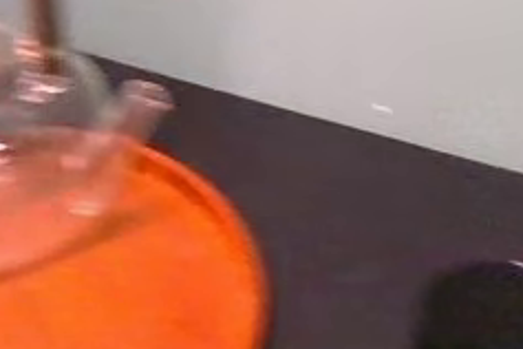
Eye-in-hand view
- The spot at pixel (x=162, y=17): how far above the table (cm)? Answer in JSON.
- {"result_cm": 4}
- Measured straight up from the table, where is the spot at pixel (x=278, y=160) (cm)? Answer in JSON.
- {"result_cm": 0}
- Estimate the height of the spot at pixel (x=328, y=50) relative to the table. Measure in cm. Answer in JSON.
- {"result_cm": 4}
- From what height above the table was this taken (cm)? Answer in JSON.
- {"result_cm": 23}
